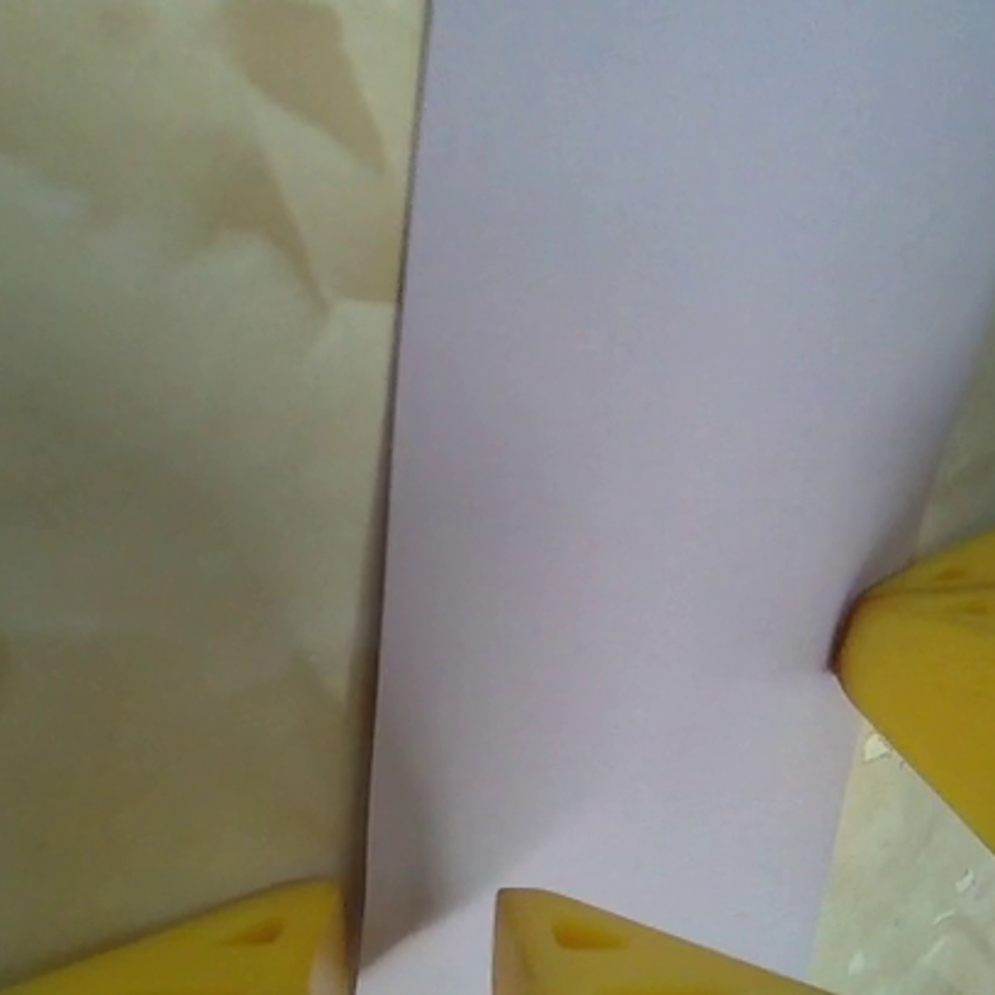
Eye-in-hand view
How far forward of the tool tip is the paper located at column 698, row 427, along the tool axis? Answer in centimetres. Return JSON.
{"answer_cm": 3.3}
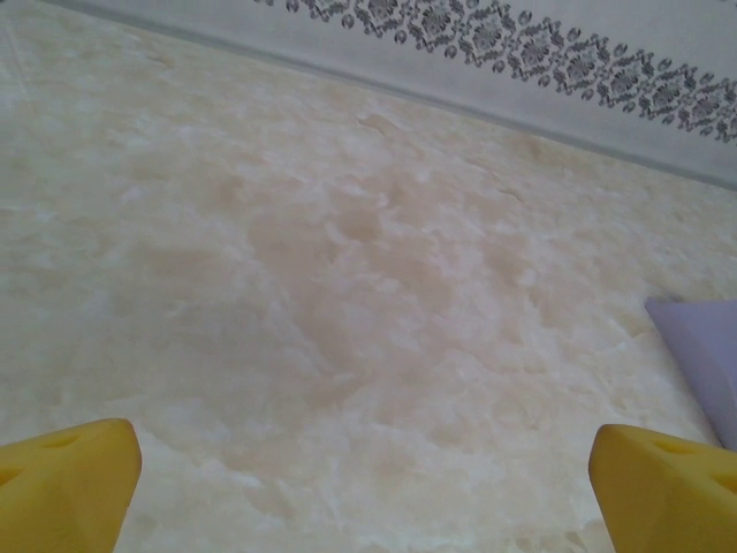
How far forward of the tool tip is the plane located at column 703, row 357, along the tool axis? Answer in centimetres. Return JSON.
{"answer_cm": 24.1}
